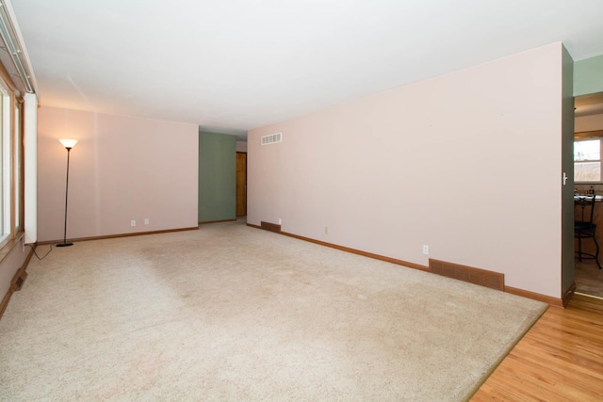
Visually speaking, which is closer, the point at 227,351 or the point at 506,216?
the point at 227,351

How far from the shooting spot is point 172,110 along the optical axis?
534 centimetres

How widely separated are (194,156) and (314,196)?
10.5ft

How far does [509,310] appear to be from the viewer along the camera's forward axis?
260 cm

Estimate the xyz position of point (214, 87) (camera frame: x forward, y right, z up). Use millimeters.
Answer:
(3992, -1221, 1597)

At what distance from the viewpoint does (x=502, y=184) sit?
3.05m

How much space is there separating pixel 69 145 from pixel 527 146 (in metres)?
6.75

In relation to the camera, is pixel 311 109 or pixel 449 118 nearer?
pixel 449 118

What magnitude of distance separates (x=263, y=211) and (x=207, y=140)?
254cm

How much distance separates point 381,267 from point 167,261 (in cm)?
304

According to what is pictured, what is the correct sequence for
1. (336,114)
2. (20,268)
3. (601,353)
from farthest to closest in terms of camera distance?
(336,114), (20,268), (601,353)

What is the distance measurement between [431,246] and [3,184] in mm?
5106

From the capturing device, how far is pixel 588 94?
2918mm

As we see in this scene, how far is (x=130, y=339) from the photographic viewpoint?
2.10m

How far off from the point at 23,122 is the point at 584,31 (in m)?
6.21

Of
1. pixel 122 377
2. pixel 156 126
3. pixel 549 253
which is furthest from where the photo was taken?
pixel 156 126

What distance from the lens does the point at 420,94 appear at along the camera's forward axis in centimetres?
373

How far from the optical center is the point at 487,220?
317cm

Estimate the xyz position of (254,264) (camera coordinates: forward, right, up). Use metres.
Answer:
(4.03, -0.66, -0.89)

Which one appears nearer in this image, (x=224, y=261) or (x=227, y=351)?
(x=227, y=351)

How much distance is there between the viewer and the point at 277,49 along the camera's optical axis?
2.86 meters

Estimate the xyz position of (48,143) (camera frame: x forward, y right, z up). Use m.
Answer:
(5.13, -4.55, 1.03)

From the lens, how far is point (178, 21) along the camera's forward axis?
7.76 feet
